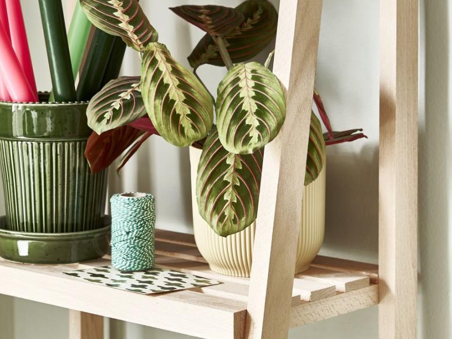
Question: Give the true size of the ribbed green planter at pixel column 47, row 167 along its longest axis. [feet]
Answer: about 0.5 ft

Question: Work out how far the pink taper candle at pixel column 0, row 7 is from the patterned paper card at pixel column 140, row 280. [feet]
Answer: about 1.1 ft

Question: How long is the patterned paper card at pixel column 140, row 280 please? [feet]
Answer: about 0.5 ft

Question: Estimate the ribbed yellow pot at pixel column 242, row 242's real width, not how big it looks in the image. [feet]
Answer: about 0.5 ft

